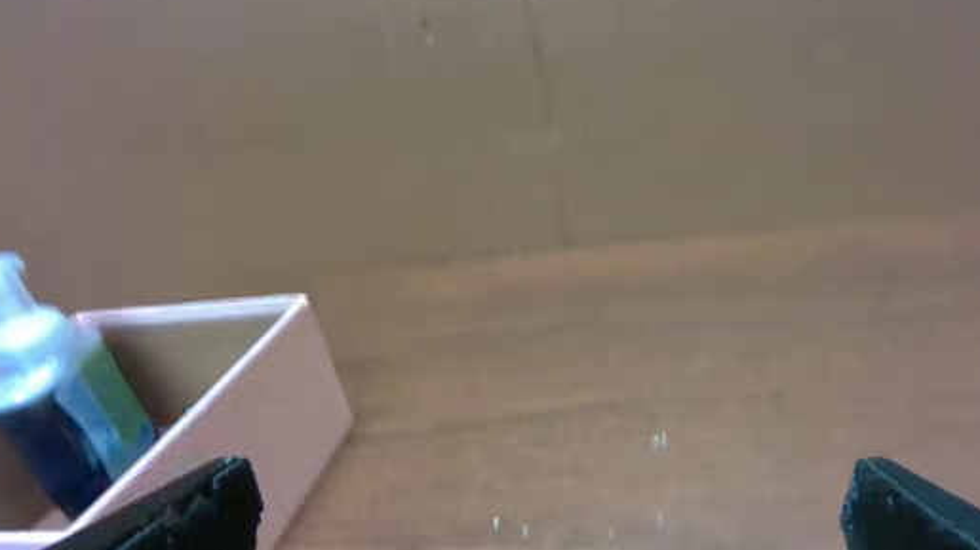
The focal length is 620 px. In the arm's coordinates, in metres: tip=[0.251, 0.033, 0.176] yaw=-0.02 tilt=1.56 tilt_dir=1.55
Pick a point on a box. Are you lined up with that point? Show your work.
Box: pixel (257, 389)
Going straight down, the gripper lands: below the picture
Gap right in the picture ~ -0.179 m
Gap up in the picture ~ 0.205 m
Picture right, in the arm's axes = (cos(yaw), sin(yaw)) = (cos(-0.02), sin(-0.02)) = (1.000, -0.020)
Picture up, in the arm's axes = (-sin(yaw), cos(yaw)) = (0.020, 1.000)
Move = gap right * picture right + gap up * picture up = -0.179 * (1.000, -0.020) + 0.205 * (0.020, 1.000) = (-0.175, 0.209) m
New position = tip + move = (0.251, 0.033) + (-0.175, 0.209) = (0.076, 0.242) m
Distance to move = sqrt((-0.175)**2 + 0.209**2) = 0.273 m
Lined up (within 0.02 m)? 0.273 >= 0.02, so no
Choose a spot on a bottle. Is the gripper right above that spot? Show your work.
Bottle: pixel (59, 400)
Going straight down, the gripper lands: below the picture
Gap right in the picture ~ -0.313 m
Gap up in the picture ~ 0.223 m
Picture right, in the arm's axes = (cos(yaw), sin(yaw)) = (cos(-0.02), sin(-0.02)) = (1.000, -0.020)
Picture up, in the arm's axes = (-sin(yaw), cos(yaw)) = (0.020, 1.000)
Move = gap right * picture right + gap up * picture up = -0.313 * (1.000, -0.020) + 0.223 * (0.020, 1.000) = (-0.309, 0.229) m
New position = tip + move = (0.251, 0.033) + (-0.309, 0.229) = (-0.058, 0.262) m
Distance to move = sqrt((-0.309)**2 + 0.229**2) = 0.385 m
Lined up (within 0.02 m)? 0.385 >= 0.02, so no
